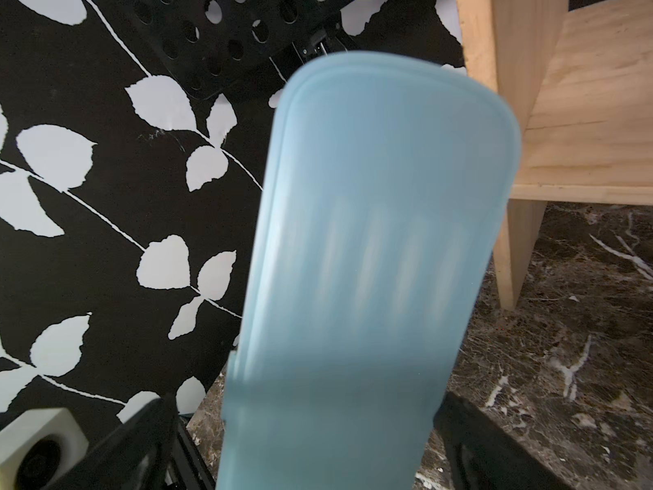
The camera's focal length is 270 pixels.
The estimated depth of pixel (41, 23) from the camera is 31.6 cm.
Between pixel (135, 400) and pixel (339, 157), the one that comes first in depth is pixel (339, 157).
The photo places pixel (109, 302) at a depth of 41.9 cm.
